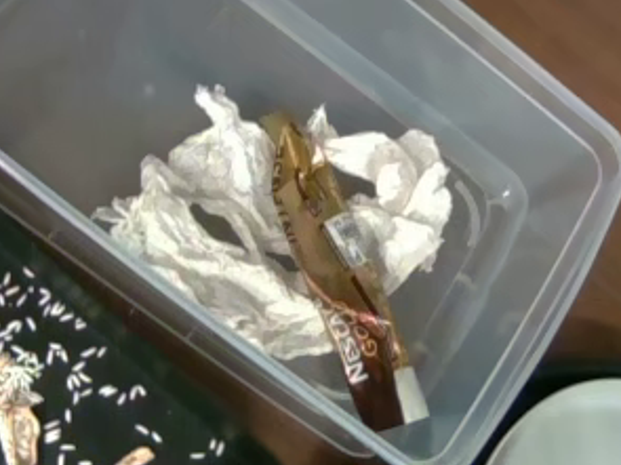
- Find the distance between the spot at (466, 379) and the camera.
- About 310 mm.
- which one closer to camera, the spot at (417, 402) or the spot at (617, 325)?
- The spot at (417, 402).
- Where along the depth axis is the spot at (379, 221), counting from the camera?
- About 352 mm.
